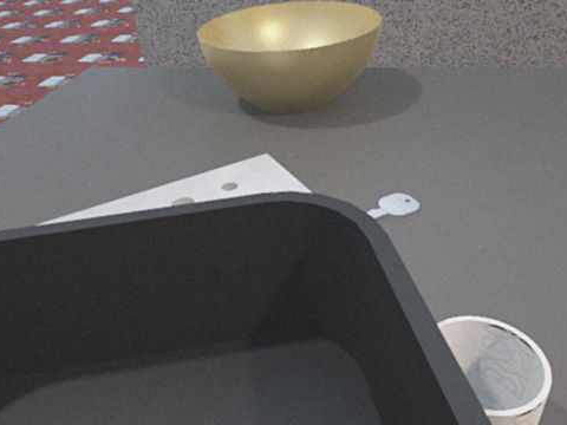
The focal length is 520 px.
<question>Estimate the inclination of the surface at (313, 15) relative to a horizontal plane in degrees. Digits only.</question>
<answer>77</answer>
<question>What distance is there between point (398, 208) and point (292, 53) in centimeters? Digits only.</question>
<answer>16</answer>
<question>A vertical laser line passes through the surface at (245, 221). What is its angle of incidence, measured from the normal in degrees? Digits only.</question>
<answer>90</answer>
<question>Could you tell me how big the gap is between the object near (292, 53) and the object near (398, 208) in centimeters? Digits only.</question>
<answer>14</answer>
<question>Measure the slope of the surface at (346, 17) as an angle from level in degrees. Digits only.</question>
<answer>77</answer>
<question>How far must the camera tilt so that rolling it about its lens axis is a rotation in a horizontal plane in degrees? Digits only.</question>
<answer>56</answer>
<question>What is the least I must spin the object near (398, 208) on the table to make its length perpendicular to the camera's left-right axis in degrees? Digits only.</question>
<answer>67</answer>
